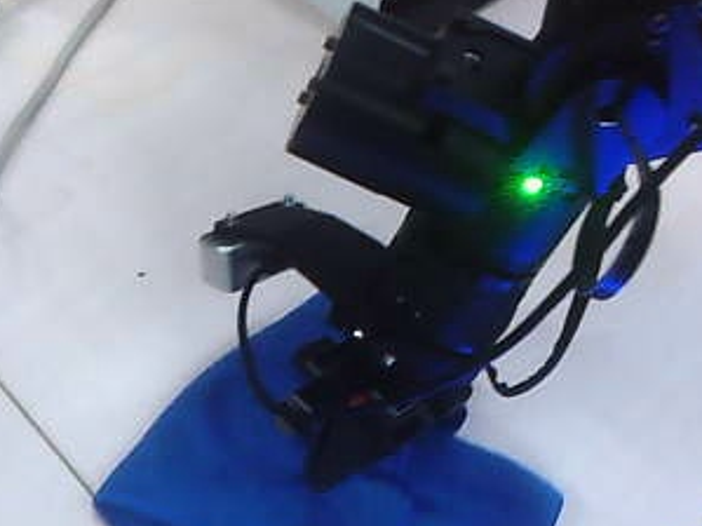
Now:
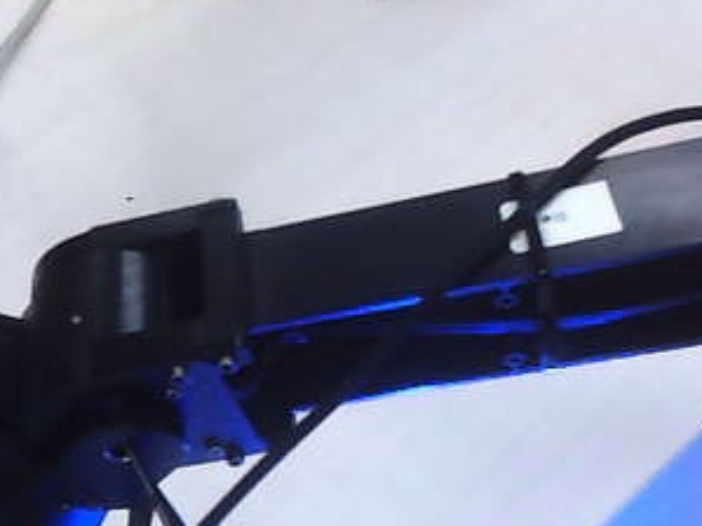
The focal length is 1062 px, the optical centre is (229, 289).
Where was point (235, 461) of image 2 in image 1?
moved
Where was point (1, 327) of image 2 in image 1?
moved
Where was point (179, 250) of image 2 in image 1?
moved
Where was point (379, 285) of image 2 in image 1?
moved
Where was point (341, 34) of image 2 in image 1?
hidden
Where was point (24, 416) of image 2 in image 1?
moved
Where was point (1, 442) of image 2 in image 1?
moved
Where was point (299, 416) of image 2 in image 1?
moved
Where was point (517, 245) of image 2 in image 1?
moved
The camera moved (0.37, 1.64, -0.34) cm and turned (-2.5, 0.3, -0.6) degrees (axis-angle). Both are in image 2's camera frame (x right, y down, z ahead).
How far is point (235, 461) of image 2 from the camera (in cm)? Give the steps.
In image 1: it moved, so can't triangulate
Estimated depth ~ 29.1 cm
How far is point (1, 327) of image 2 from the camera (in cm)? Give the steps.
In image 1: it moved, so can't triangulate
Estimated depth ~ 31.4 cm
